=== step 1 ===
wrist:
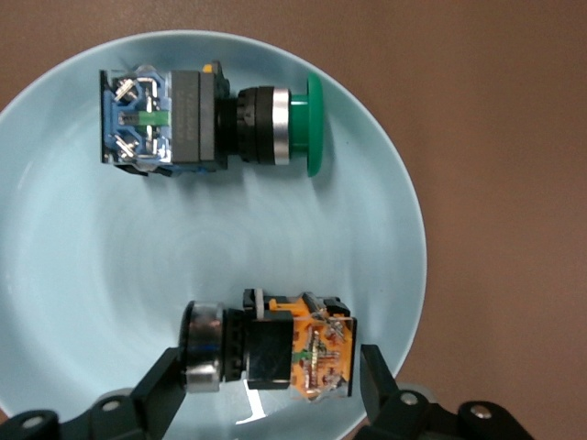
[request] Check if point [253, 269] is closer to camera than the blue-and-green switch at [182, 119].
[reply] no
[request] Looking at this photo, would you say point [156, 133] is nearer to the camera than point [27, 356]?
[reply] yes
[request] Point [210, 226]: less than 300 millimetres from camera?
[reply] yes
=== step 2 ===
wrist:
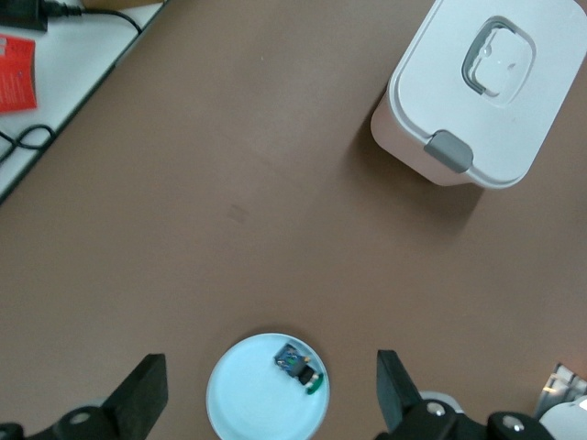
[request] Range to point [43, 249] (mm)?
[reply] 514 millimetres
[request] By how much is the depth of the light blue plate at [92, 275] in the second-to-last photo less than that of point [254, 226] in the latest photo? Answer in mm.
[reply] 415 millimetres
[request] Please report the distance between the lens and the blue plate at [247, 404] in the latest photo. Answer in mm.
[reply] 546 millimetres
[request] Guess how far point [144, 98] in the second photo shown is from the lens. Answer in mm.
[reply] 553 millimetres
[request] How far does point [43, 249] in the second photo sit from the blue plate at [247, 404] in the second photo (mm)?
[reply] 381 millimetres
